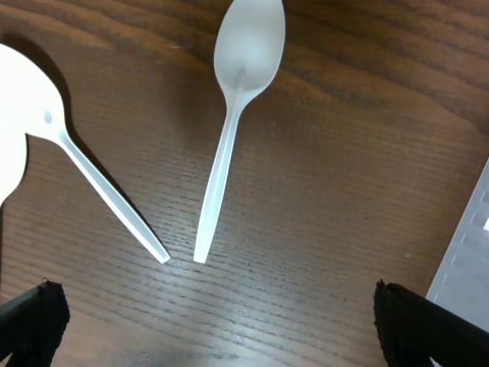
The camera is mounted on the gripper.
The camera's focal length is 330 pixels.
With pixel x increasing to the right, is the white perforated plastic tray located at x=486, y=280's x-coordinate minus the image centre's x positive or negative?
positive
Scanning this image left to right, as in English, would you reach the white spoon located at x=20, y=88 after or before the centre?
before
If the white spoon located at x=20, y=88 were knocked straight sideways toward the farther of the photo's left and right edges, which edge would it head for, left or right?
right
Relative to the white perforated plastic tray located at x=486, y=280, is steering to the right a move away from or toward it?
toward
